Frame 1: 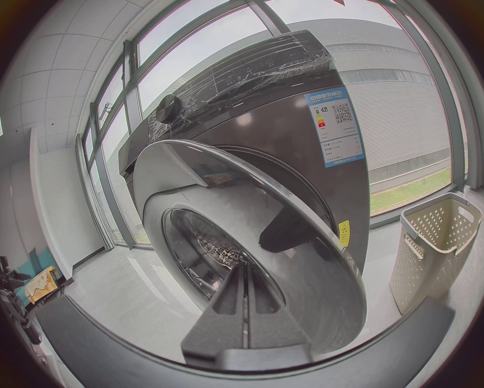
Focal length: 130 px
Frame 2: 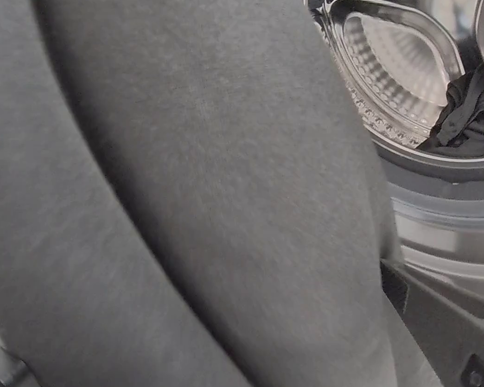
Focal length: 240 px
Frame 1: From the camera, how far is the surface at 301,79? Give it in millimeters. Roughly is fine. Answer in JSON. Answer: {"value_mm": 137}
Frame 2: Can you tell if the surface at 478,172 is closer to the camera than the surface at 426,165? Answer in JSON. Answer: {"value": true}
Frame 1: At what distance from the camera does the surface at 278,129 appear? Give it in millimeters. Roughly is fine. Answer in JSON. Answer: {"value_mm": 172}
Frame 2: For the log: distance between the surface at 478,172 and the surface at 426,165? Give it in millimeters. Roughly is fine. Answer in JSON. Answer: {"value_mm": 56}
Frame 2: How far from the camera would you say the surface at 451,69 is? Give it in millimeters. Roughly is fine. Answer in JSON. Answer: {"value_mm": 270}
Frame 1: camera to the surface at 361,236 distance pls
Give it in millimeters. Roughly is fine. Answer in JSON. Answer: {"value_mm": 174}
